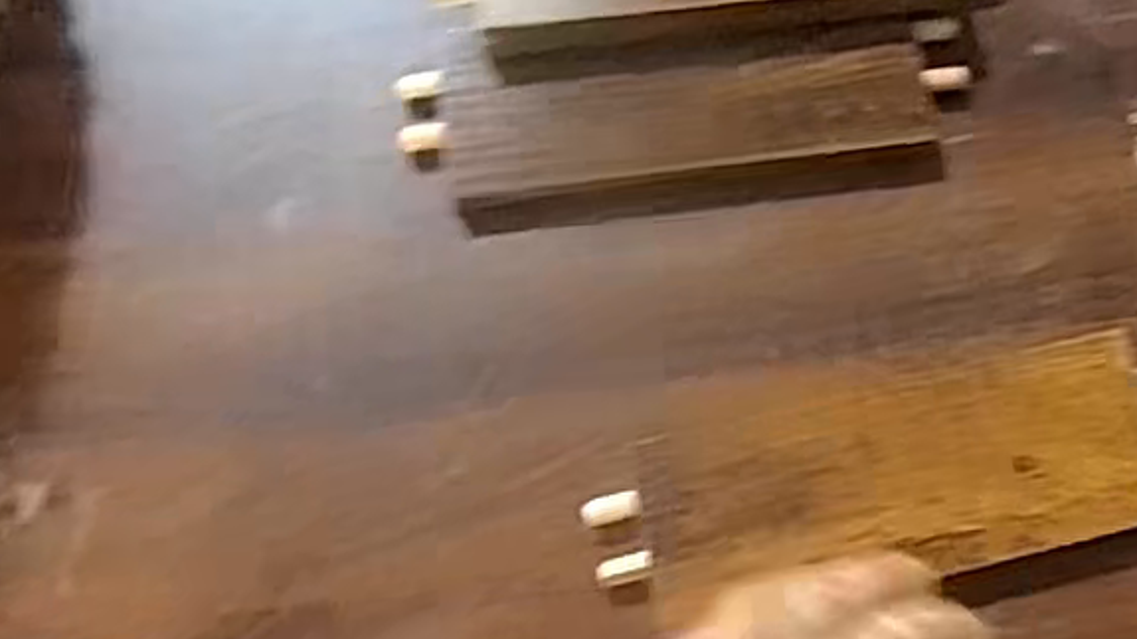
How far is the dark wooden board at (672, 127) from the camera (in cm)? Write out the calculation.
Endpoints: (401, 152), (940, 113)
True size ≈ 19.9 cm
Size in pixels = √((940 − 401)² + (152 − 113)²) = 540 px
Focal length ≈ 1270 px
Depth = focal length × true size / size in pixels = 1270 × 19.9 / 540 = 46.8 cm
